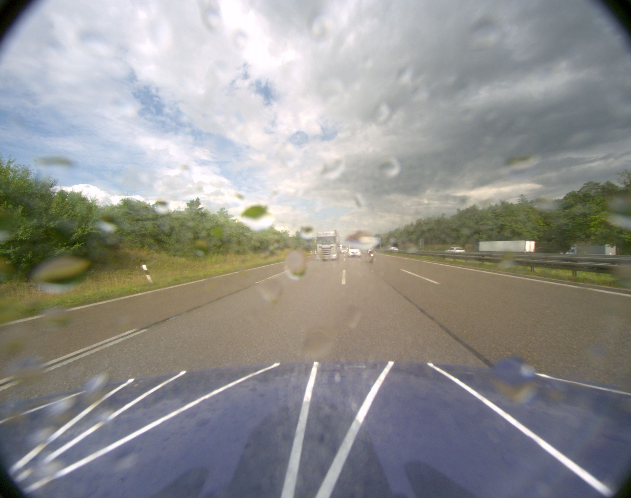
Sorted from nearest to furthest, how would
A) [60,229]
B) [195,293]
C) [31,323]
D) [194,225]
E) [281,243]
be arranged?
[31,323]
[195,293]
[60,229]
[194,225]
[281,243]

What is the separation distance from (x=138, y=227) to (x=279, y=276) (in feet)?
45.9

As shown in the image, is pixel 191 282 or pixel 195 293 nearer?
pixel 195 293

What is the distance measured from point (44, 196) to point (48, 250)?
9.01ft

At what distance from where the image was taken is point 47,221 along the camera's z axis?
35.3 ft

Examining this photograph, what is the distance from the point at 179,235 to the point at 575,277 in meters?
27.5

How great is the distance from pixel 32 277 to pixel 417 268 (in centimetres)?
2169

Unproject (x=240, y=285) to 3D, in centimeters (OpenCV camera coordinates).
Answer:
(-362, 160, 1050)

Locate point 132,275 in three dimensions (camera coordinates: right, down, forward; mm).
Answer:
(-12188, 1579, 14684)

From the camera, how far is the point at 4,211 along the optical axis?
368 inches

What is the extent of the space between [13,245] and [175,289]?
23.7 feet

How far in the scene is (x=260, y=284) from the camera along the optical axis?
34.9 feet

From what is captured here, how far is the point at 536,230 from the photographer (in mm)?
60296

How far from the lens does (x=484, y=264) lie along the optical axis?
14.8 metres

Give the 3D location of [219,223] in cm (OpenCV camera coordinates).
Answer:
(-1227, -357, 2787)

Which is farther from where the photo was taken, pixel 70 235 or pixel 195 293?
pixel 70 235

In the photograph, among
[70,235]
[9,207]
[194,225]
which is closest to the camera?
[9,207]

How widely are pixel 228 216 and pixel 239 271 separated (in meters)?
19.4

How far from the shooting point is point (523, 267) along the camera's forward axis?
11.2 meters

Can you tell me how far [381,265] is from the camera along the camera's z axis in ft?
62.7

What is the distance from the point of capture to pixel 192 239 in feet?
73.4

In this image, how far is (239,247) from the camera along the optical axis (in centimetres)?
3211

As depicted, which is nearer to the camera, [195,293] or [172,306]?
[172,306]
